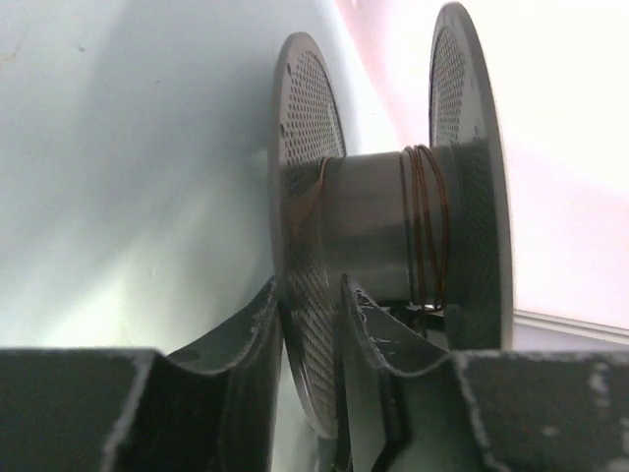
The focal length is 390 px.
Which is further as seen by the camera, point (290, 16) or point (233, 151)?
point (290, 16)

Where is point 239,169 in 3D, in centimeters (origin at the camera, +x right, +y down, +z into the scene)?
(-3.9, -3.5, 19.3)

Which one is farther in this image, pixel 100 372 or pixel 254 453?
pixel 254 453

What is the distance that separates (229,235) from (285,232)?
3.06 inches

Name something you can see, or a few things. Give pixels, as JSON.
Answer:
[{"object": "thin coppery wire", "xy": [425, 226]}]

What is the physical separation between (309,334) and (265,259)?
9.1 centimetres

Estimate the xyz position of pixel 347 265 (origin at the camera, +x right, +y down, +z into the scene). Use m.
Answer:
(0.012, 0.011, 0.162)

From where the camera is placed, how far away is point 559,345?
0.846 m

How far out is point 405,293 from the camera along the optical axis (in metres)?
0.165

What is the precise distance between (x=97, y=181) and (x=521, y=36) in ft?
0.871

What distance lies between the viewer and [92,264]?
0.438 ft

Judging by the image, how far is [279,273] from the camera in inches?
4.63

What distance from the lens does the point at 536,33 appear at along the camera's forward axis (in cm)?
24.5

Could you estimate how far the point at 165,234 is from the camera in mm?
159

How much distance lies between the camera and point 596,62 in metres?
0.252

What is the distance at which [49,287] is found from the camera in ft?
0.401

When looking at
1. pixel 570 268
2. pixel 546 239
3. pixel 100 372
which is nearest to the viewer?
pixel 100 372

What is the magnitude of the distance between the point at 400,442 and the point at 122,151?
0.131 meters
